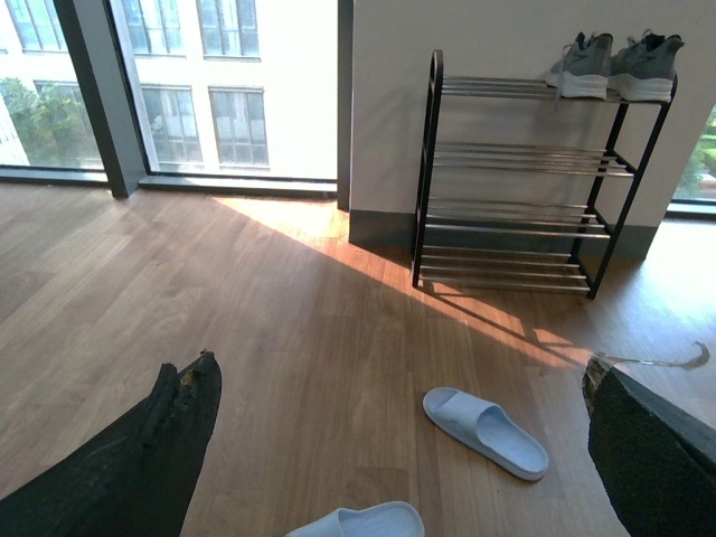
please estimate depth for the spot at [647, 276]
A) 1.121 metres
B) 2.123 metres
A
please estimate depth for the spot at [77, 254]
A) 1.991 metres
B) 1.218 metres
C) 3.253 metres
B
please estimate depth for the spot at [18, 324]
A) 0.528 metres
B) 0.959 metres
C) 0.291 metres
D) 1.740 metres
B
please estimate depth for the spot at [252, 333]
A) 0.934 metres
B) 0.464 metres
A
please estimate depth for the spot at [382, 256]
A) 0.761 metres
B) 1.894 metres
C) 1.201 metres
C
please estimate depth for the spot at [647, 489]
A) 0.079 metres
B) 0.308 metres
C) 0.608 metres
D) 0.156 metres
A
